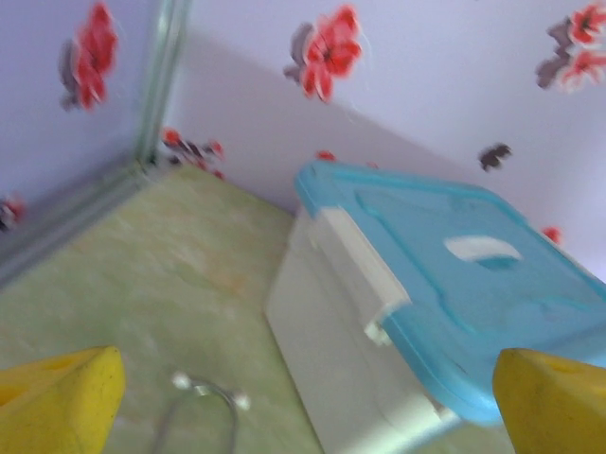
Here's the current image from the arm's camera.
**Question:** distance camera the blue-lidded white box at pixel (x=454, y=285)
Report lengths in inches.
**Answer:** It's 10.7 inches away.

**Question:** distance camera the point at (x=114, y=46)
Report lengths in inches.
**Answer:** It's 17.0 inches away.

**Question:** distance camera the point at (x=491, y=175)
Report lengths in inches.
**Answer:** It's 20.4 inches away.

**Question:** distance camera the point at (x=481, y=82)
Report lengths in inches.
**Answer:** It's 18.2 inches away.

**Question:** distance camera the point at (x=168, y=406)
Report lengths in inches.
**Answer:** It's 11.9 inches away.

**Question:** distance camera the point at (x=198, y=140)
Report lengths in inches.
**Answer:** It's 22.9 inches away.

